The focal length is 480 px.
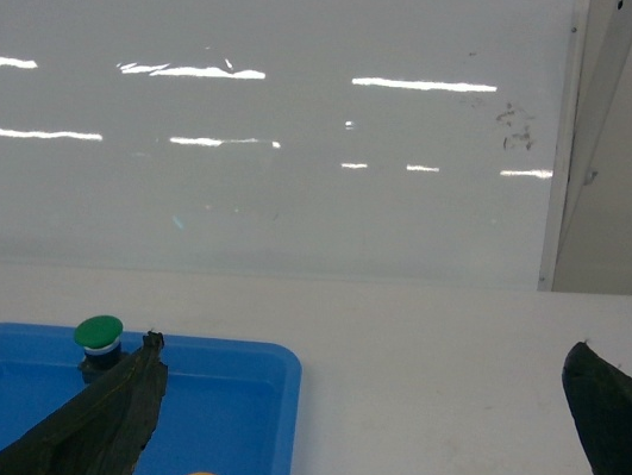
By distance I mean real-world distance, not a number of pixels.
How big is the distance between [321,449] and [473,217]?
1.224 ft

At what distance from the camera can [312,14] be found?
0.587 metres

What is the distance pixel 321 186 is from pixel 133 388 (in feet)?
1.797

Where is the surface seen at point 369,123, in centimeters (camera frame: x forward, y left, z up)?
(61.0, -6.8, 14.5)

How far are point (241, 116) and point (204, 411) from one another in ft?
1.193

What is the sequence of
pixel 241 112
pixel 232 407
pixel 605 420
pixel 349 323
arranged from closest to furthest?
pixel 605 420 < pixel 232 407 < pixel 349 323 < pixel 241 112

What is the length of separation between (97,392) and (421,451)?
372mm

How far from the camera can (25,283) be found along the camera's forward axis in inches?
23.19

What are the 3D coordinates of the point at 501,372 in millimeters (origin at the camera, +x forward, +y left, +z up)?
(483, -191, -139)

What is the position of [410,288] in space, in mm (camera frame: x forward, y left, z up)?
(611, -121, -67)

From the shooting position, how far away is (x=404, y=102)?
1.987 feet

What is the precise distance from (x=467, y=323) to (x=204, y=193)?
36.9cm

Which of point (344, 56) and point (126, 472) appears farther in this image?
point (344, 56)

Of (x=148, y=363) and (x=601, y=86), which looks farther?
(x=601, y=86)

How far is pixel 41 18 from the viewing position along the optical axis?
0.594 metres

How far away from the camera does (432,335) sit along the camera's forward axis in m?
0.532

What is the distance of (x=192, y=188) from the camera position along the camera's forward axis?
0.629m

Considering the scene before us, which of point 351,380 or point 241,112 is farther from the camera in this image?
point 241,112

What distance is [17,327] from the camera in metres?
0.463

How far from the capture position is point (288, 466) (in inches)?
13.61

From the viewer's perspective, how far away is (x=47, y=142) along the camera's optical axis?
0.623m

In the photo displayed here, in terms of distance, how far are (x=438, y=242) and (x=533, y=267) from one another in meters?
0.135

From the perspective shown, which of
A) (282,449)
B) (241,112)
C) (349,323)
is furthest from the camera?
(241,112)
